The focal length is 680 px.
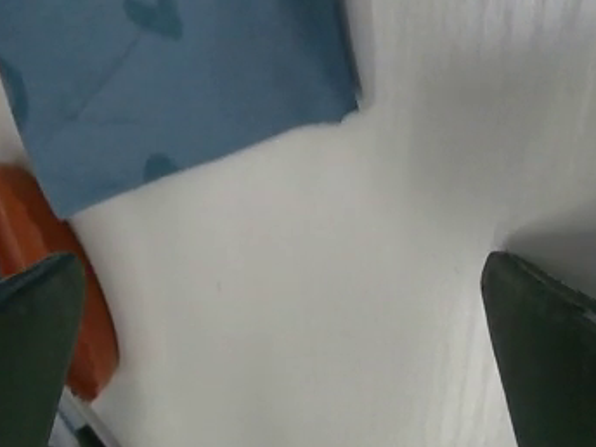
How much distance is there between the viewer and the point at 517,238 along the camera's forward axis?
5.29 inches

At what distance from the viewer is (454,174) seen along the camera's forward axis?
0.140 meters

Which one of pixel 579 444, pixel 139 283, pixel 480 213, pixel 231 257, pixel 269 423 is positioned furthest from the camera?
pixel 139 283

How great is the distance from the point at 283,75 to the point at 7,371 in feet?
0.309

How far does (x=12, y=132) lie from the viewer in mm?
399

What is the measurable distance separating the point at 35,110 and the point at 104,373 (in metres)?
0.196

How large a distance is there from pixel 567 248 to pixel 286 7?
0.268 ft

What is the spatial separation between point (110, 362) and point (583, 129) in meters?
0.352

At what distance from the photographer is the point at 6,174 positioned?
417 mm

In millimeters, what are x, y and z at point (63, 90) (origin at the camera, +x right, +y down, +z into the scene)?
(-89, -50, 253)

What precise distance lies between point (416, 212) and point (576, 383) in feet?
0.189

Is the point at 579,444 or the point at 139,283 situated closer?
the point at 579,444

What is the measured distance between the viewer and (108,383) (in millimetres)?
456

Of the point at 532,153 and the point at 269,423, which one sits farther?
the point at 269,423

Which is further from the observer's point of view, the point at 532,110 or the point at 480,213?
the point at 480,213

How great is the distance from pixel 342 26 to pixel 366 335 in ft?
0.289

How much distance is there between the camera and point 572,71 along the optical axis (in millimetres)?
110

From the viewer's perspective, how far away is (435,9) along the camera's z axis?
12.5cm

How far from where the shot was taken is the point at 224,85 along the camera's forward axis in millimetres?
191

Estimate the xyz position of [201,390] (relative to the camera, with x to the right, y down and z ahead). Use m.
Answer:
(-0.044, 0.077, 0.320)

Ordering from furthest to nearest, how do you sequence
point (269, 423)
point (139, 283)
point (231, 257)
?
point (139, 283) > point (269, 423) > point (231, 257)

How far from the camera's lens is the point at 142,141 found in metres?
0.236

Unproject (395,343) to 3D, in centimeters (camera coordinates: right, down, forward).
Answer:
(2.6, 3.2, 18.3)
